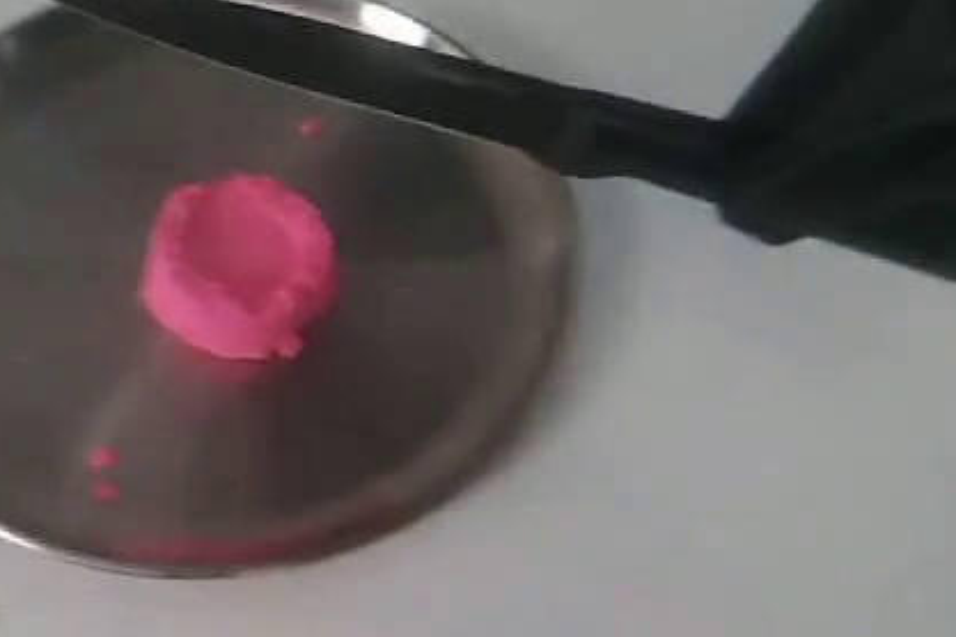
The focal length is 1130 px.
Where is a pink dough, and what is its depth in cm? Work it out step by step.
Position in the image: (244, 253)
Edge pixels: (145, 266), (335, 266)
Size in the image = 335 - 145 = 190 px
Actual size ≈ 6.7 cm
Depth = focal length * actual size / size in the image = 1130 * 6.7 / 190 = 39.8 cm
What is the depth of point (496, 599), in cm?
36.5
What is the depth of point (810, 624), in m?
0.368
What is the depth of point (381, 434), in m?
0.392
